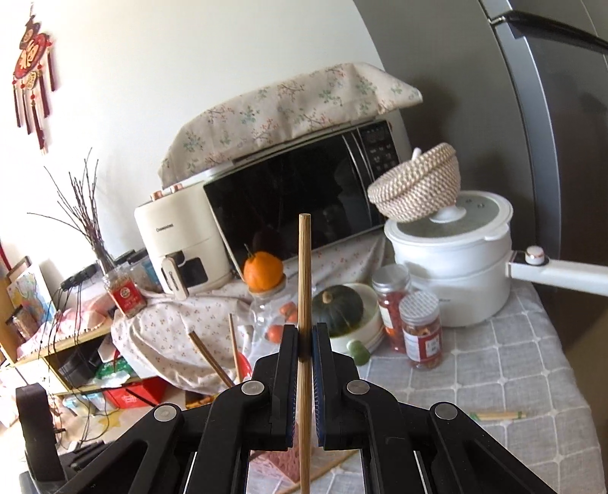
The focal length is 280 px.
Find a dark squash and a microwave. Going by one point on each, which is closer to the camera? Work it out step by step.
Dark squash: pixel (338, 306), depth ≈ 46.3 cm
Microwave: pixel (323, 175), depth ≈ 61.5 cm
Compare the depths: 46.3 < 61.5
Answer: dark squash
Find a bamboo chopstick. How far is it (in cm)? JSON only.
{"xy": [304, 285], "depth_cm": 13.0}
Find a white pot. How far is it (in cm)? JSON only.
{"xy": [456, 252], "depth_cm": 36.1}
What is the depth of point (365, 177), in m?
0.615
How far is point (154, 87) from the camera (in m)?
0.758
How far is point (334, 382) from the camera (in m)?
0.082
